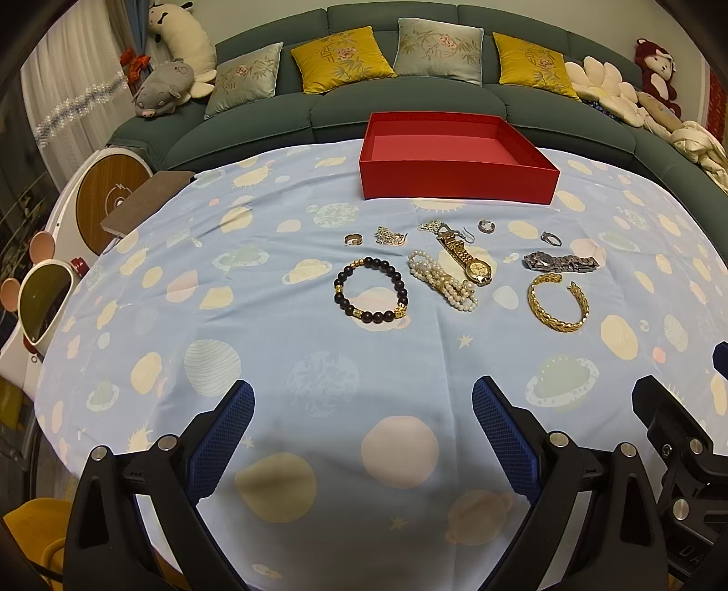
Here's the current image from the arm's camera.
Taking depth into account, what's the distance between the spot at pixel (x=501, y=225) and the spot at pixel (x=366, y=461), in centimetres?
25.5 centimeters

Is the spot at pixel (x=219, y=87) or is the spot at pixel (x=432, y=409) the farther one from the camera?
the spot at pixel (x=219, y=87)

Point to the tabletop, then give the depth in centimetres.
(x=228, y=346), 20.7 centimeters

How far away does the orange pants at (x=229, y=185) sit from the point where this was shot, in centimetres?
orange pants not visible

